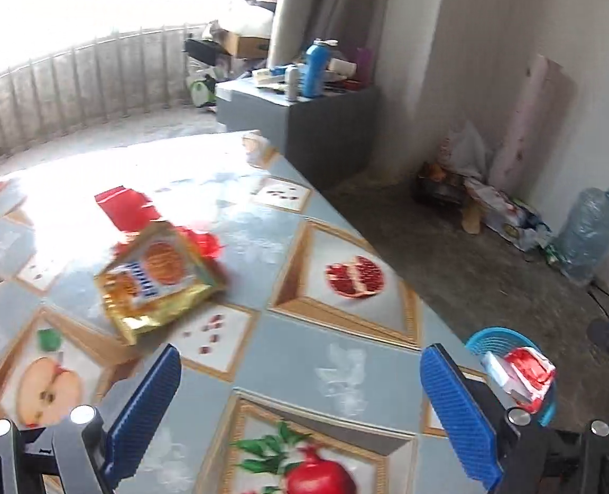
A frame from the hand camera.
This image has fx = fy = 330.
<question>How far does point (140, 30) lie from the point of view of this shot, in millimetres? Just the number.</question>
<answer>1574</answer>
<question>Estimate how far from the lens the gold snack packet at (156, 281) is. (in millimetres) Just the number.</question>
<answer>245</answer>
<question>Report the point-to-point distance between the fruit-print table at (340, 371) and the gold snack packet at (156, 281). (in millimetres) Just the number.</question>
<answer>162</answer>
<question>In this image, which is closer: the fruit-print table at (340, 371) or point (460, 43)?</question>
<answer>fruit-print table at (340, 371)</answer>
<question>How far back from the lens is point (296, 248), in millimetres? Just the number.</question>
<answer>326</answer>
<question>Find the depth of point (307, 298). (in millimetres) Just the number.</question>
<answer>278</answer>
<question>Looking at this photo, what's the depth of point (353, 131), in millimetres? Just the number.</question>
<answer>1212</answer>
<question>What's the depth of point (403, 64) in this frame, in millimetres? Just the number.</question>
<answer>1157</answer>
